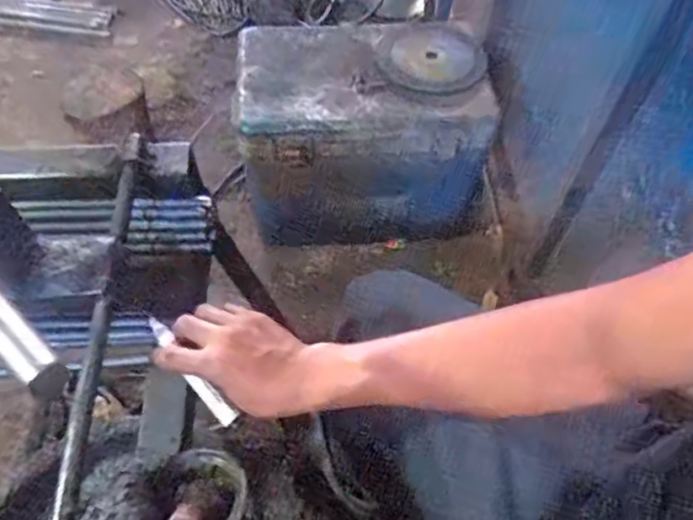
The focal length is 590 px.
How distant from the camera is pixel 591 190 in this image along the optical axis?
102.8 cm

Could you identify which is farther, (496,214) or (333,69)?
(496,214)

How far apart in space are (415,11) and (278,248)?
0.86 meters

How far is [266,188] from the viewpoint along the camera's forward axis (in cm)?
128.2

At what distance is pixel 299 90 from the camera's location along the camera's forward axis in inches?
42.91

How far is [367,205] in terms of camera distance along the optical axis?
128.6 centimetres

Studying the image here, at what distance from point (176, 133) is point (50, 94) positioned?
40.0 centimetres

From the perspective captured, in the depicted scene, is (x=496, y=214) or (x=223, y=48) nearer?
(x=496, y=214)

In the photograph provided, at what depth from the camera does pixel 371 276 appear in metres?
1.42

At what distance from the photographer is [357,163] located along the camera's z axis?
1159 millimetres

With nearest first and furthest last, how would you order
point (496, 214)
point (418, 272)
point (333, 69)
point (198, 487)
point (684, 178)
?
1. point (198, 487)
2. point (684, 178)
3. point (333, 69)
4. point (496, 214)
5. point (418, 272)

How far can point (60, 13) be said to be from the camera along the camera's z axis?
1875mm

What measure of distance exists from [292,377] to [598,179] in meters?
0.73

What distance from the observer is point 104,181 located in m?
0.56

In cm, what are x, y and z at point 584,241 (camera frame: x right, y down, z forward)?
(45.0, -3.5, 112.9)

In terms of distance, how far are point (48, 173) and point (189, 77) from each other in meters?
1.15

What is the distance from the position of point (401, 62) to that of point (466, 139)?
0.21m

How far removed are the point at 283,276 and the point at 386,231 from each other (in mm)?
275

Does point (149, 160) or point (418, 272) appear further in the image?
point (418, 272)

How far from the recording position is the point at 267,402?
0.48 m

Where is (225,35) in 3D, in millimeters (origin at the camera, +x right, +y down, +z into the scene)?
(-351, -645, 1685)

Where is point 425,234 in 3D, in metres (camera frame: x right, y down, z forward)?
(0.179, -0.057, 1.345)

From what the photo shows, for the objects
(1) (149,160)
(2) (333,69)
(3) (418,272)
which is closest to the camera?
(1) (149,160)
